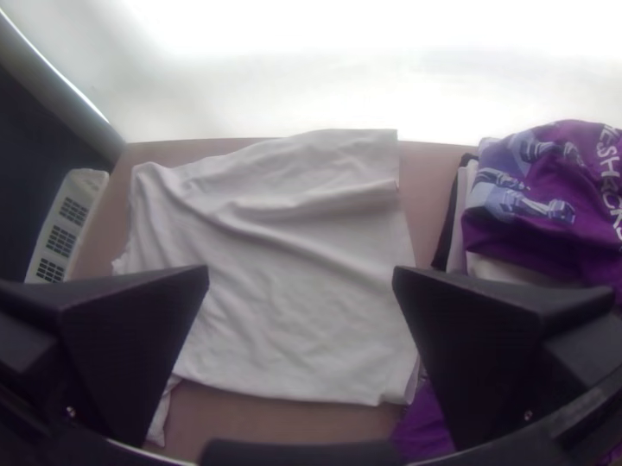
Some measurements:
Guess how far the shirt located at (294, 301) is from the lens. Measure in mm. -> The camera is 410 mm from the shirt located at (294, 301).
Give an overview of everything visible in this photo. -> A white garment lies spread out on a pinkish-brown surface between two dark gripper jaws. On the right is a pile of folded fabric topped by a purple piece with a printed design, and at the left edge is a white slotted object. The background is very bright, with a dark area in the upper left.
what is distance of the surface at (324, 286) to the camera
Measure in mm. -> Approximately 405 mm.
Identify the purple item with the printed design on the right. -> It is a piece of purple fabric, apparently a garment, with pale lettering and a bluish graphic.
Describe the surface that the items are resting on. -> The items are resting on a flat, pinkish-brown surface.
